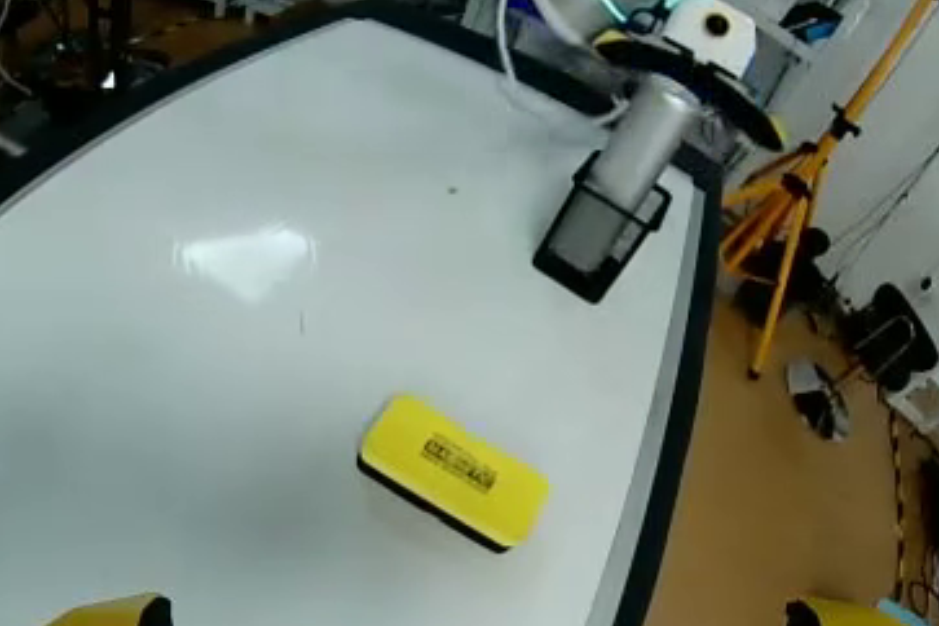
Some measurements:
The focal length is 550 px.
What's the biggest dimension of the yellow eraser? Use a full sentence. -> The length of the yellow eraser is about 11.0 centimeters.
